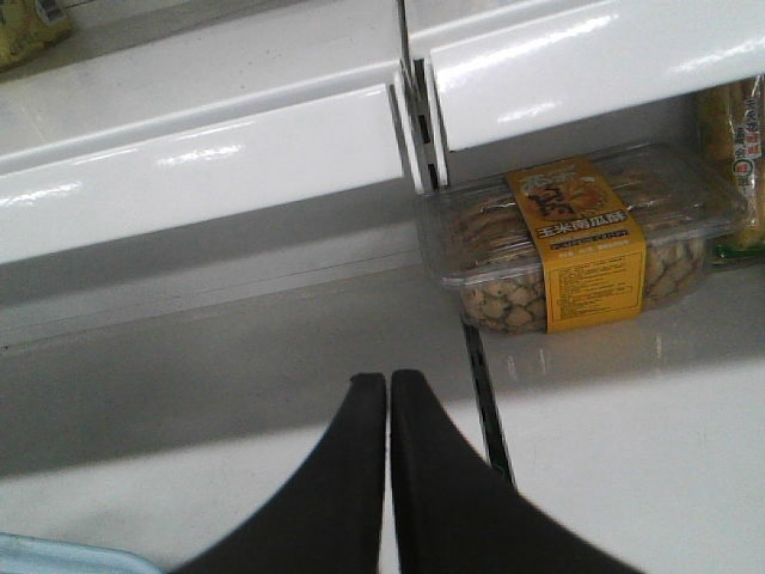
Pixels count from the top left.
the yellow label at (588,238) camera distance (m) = 0.428
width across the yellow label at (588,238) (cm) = 7.2
